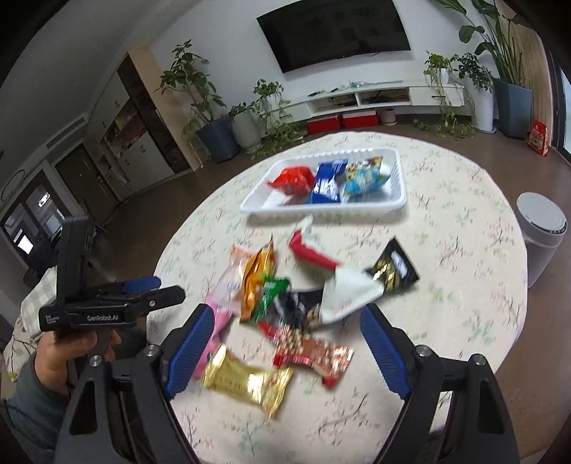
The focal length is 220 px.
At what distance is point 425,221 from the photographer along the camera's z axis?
24.6cm

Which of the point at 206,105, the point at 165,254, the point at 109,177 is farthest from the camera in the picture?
the point at 109,177

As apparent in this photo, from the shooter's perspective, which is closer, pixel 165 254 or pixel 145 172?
pixel 165 254

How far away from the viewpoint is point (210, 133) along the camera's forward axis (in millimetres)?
2148

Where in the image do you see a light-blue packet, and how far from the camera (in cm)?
(364,177), 29.2 cm

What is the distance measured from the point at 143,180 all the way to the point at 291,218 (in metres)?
4.166

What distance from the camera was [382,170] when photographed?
359 mm

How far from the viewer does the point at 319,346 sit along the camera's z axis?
7.30 inches

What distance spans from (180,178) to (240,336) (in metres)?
3.225

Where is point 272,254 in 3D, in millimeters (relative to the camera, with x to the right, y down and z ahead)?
(-18, 9, 280)

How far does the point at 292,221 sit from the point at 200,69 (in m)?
2.717

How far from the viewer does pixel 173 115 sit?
226.8 centimetres

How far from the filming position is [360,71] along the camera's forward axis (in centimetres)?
149.8

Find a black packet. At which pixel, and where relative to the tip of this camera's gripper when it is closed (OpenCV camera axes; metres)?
[393,270], offset (0.102, -0.015, 0.063)

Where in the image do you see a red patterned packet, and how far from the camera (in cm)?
(314, 355), 17.5 cm

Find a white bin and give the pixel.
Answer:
[542, 232]

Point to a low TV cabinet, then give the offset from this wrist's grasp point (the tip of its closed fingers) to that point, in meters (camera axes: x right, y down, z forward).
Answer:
[375, 96], offset (0.852, -1.477, 1.474)

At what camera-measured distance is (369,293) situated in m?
0.167

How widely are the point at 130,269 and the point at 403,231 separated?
2.144 metres

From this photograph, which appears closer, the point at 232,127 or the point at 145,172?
the point at 232,127

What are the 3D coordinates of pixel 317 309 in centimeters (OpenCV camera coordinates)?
(3.0, 5.9, 20.1)

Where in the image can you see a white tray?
(257, 203)

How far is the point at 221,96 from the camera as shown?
80.22 inches
